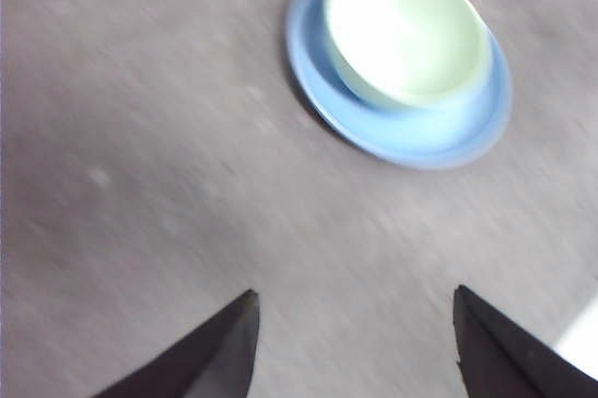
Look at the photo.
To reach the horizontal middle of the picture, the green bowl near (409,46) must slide left.
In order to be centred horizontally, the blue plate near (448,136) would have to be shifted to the left.
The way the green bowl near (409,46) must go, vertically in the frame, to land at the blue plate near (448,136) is down.
